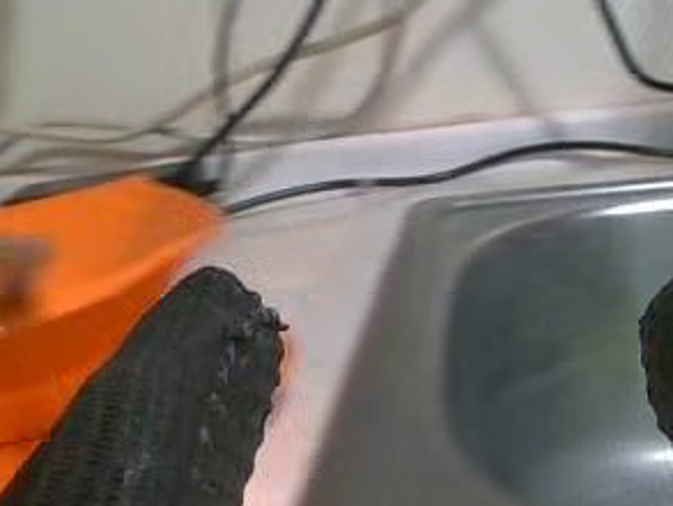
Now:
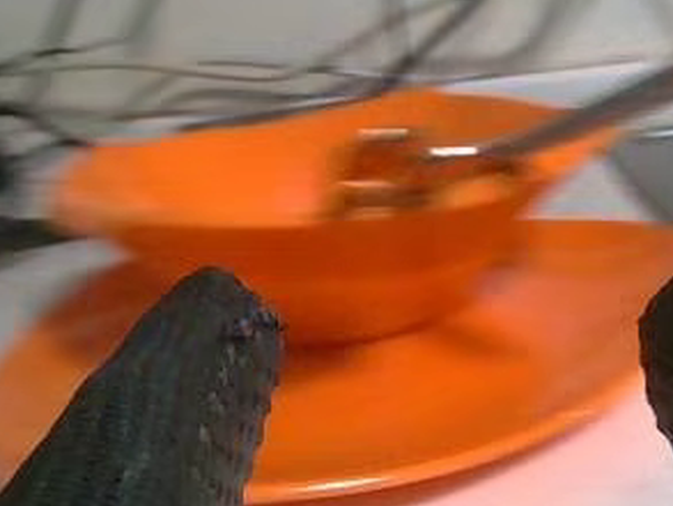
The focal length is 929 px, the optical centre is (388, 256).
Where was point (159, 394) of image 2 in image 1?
on the gripper
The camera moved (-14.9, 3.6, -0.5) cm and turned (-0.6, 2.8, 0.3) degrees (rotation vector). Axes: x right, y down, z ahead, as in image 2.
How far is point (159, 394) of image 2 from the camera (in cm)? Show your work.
In image 1: it moves with the camera, so can't triangulate
Depth by eye: about 7.5 cm
